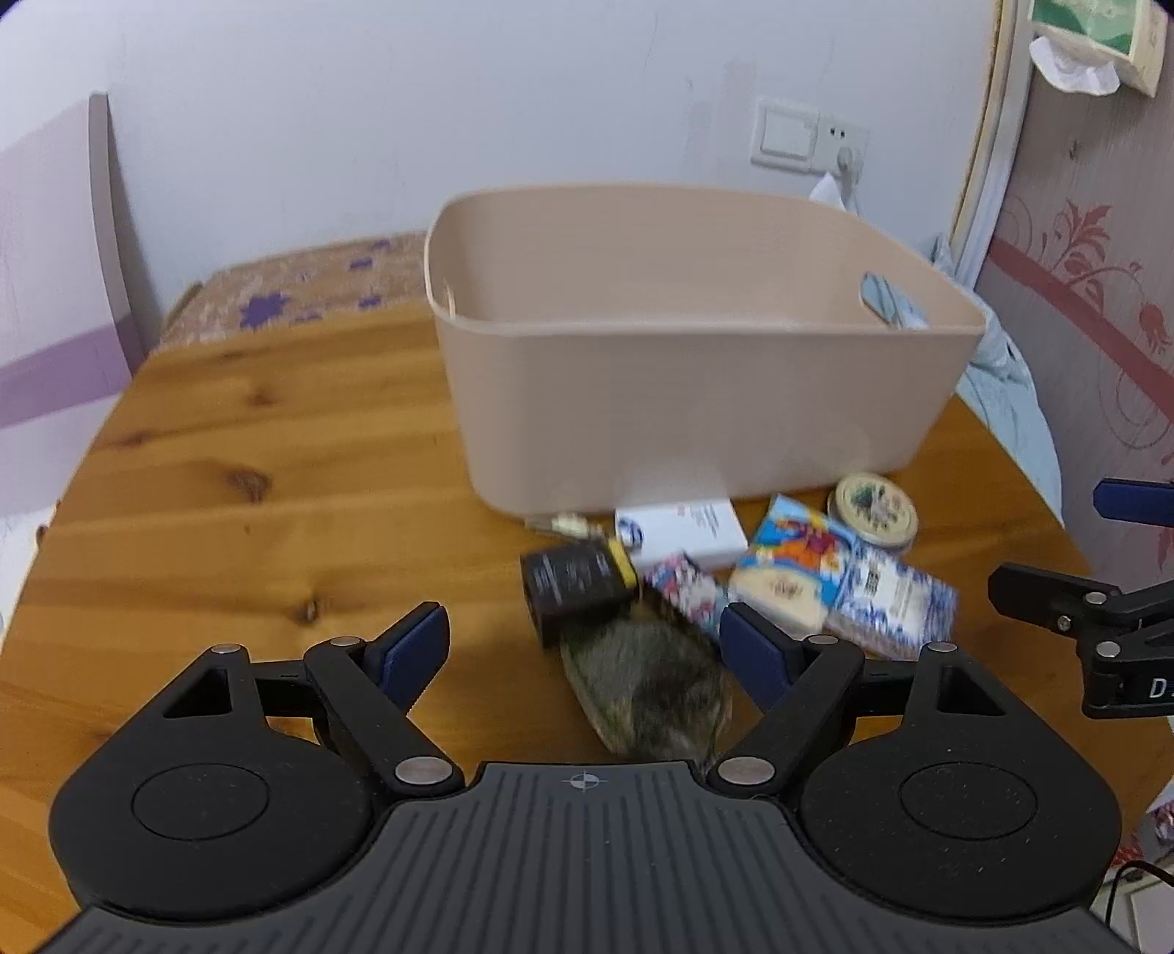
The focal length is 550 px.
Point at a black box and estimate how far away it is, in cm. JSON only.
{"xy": [580, 588], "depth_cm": 21.6}
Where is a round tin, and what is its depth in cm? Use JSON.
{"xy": [874, 510], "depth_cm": 26.5}
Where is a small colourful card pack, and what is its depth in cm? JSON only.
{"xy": [686, 592], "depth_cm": 22.6}
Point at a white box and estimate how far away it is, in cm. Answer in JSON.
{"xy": [682, 530], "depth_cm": 26.1}
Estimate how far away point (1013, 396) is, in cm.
52.0
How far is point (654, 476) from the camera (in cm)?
25.3
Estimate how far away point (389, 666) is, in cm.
10.5
